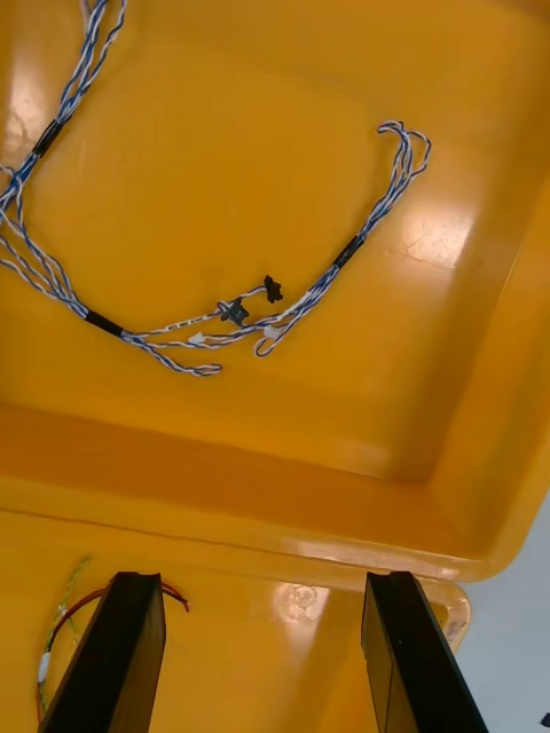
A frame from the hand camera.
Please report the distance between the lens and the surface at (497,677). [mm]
Close to 354 mm.
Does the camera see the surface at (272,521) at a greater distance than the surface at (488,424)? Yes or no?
No
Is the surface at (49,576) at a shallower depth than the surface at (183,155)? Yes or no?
No
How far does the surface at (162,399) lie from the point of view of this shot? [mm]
That's 254 mm.
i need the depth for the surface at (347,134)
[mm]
Roughly 230 mm.
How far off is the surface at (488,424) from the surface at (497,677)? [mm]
Around 240 mm.
